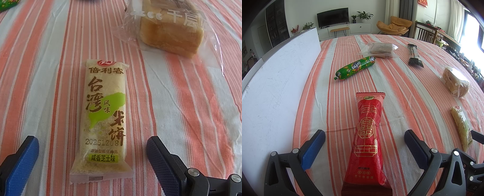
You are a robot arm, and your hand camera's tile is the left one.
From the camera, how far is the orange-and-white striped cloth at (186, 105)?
The orange-and-white striped cloth at (186, 105) sits about 14.4cm away.
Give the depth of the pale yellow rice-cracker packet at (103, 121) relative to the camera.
About 10.8cm from the camera.
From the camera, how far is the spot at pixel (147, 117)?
Looks like 13.3cm.
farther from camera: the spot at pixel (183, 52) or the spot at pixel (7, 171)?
That's the spot at pixel (183, 52).
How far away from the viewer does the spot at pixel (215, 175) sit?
About 11.4cm from the camera.
